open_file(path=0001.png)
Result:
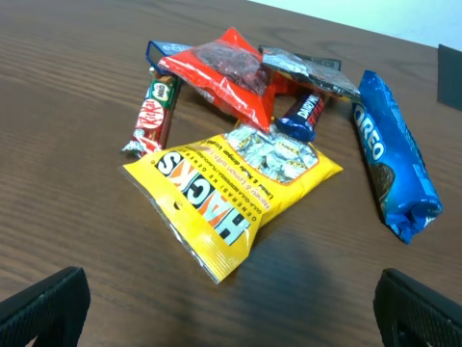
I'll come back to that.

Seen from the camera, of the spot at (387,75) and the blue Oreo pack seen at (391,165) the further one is the spot at (387,75).
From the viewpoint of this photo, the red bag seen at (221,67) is 289 mm away.
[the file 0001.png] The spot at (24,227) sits 222 mm from the camera.
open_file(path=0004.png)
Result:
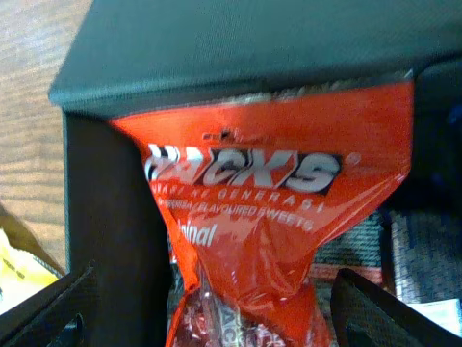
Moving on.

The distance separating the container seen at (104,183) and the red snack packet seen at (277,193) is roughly 75 mm.
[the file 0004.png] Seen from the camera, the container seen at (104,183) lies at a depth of 135 mm.
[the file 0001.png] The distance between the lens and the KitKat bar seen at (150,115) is 285 mm.
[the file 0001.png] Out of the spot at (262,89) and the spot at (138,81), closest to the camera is the spot at (262,89).
